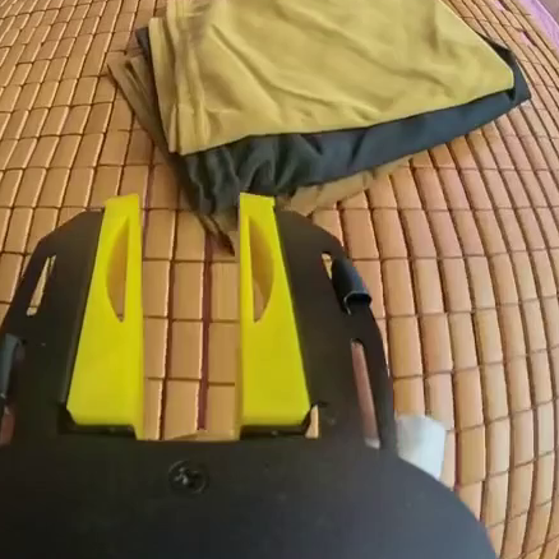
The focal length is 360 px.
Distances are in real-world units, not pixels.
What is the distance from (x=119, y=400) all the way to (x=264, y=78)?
246 mm

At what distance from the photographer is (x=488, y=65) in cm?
26.5

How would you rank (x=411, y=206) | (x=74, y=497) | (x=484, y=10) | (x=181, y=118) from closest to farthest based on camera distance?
(x=74, y=497)
(x=181, y=118)
(x=411, y=206)
(x=484, y=10)

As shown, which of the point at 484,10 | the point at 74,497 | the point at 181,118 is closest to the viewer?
the point at 74,497

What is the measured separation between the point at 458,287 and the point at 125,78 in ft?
1.10

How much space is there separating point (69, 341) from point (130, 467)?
0.03m

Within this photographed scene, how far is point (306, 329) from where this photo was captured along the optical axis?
0.263ft

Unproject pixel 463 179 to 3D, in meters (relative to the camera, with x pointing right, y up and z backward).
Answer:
(0.160, 0.076, -0.282)

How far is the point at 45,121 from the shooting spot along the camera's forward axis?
26.3 centimetres

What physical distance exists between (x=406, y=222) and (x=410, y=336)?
82 millimetres

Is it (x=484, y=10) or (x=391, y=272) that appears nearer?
(x=391, y=272)

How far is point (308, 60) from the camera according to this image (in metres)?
0.25

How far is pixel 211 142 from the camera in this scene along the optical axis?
0.23 meters

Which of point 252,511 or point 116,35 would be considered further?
point 116,35

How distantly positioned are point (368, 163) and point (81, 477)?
0.829 feet

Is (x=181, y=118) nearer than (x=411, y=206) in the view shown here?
Yes

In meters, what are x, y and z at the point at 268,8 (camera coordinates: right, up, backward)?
(0.002, 0.234, -0.256)

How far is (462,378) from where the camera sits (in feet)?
0.79

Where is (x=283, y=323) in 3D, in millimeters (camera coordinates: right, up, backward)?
(1, -10, -80)

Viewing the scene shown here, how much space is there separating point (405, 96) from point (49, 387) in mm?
296

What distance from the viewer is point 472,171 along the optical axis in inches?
11.22

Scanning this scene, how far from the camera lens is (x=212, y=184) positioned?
223 millimetres

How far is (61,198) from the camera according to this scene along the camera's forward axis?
23.9 centimetres
